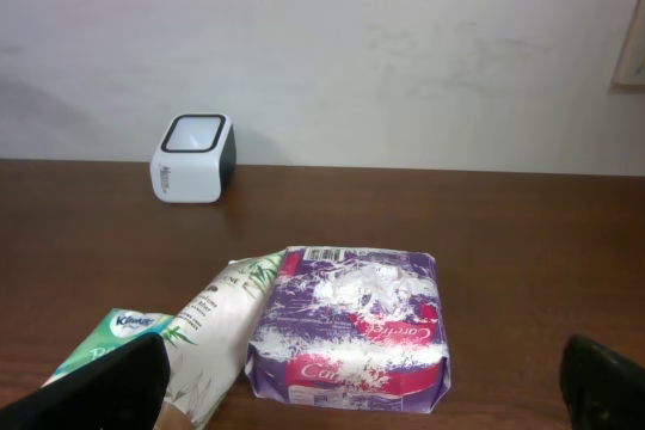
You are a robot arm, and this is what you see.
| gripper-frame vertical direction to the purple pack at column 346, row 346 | Down. |
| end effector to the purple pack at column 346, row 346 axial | 11.3 cm. |
